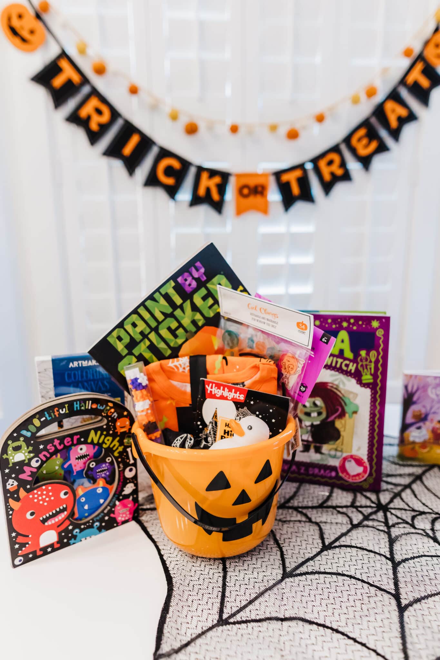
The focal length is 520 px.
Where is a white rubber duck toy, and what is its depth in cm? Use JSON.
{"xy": [244, 433], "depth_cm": 66.6}
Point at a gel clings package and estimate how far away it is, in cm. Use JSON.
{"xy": [266, 335], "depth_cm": 73.8}
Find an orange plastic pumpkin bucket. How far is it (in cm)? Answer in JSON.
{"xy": [215, 491], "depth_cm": 63.6}
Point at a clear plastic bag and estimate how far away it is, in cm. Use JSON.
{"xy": [266, 349], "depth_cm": 74.6}
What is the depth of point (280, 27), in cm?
101.4
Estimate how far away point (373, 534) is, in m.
0.73
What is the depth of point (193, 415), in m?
0.73
